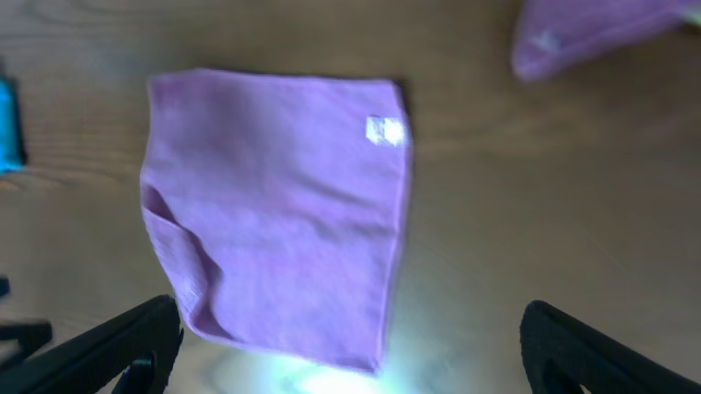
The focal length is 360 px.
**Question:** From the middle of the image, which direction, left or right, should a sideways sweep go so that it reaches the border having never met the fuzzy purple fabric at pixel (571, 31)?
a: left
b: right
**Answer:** a

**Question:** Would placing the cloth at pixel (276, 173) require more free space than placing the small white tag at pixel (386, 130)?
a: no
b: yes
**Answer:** b

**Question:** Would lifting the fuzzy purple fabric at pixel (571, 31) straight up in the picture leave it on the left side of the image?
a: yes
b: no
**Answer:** b

